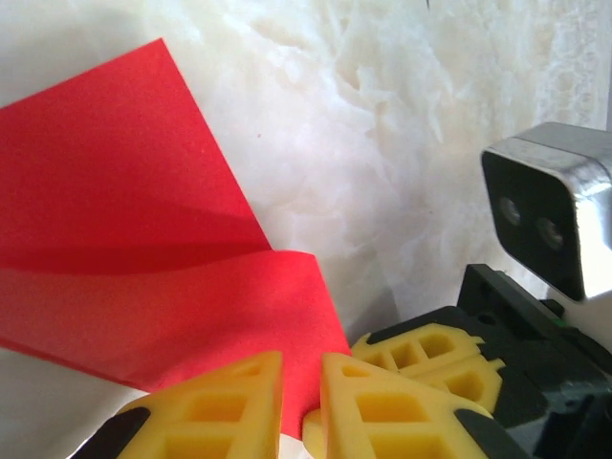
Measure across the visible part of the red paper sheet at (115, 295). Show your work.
Physical span ≈ 6.2 cm
Edges: (33, 354), (247, 204)
Span in pixels = √((247 − 33)² + (354 − 204)²) = 261 px
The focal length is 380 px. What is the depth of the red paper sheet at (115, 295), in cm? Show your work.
Depth = focal length × physical span ÷ span in pixels = 380 × 6.2 ÷ 261 = 9.0 cm
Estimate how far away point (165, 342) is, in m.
0.099
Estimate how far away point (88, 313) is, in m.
0.085
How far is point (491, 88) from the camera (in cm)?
23.1
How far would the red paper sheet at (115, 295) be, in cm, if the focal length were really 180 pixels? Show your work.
Depth = focal length × physical span ÷ span in pixels = 180 × 6.2 ÷ 261 = 4.3 cm
